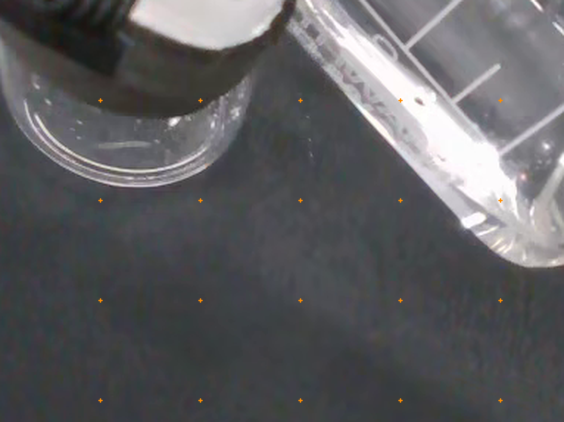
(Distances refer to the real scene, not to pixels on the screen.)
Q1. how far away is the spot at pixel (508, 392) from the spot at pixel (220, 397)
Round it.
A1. Roughly 3 inches.

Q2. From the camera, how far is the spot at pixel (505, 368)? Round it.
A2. Roughly 10 inches.

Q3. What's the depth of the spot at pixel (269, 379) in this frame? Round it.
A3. Roughly 9 inches.

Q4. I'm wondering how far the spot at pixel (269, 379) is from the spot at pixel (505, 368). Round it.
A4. Roughly 3 inches.

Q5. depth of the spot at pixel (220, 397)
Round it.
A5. Roughly 9 inches.

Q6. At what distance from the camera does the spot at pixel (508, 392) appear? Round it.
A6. Roughly 9 inches.

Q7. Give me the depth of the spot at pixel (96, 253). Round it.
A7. Roughly 9 inches.

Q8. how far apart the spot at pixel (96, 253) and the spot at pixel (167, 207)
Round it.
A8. Roughly 1 inch.

